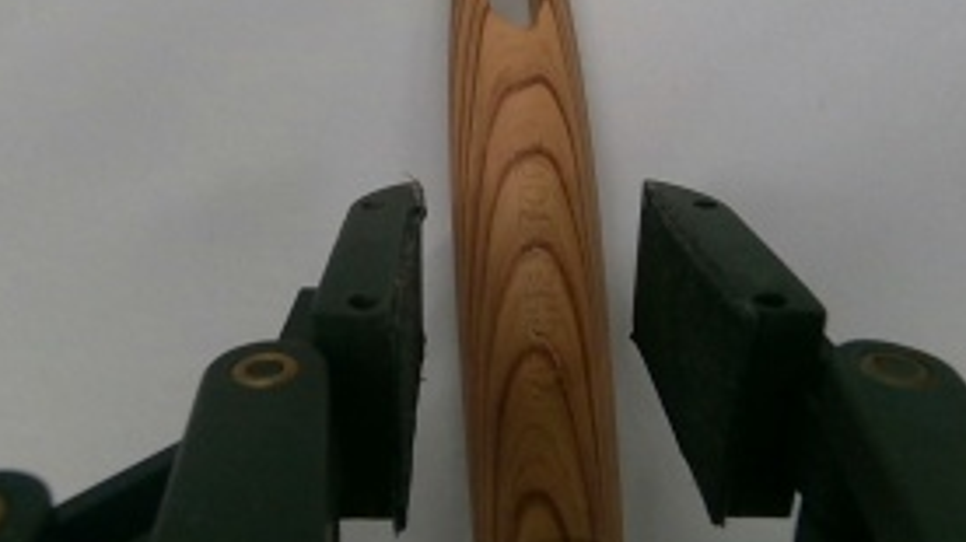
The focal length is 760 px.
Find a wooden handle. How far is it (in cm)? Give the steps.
Position in the image: (526, 222)
Endpoints: (455, 259), (601, 249)
Span in the image = √((601 - 455)² + (259 - 249)²) = 146 px
Real span ≈ 1.9 cm
Distance from the camera = focal length · real span / span in the image = 760 · 1.9 / 146 = 9.9 cm
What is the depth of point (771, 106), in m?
0.127
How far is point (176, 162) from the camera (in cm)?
13.4
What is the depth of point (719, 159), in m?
0.127
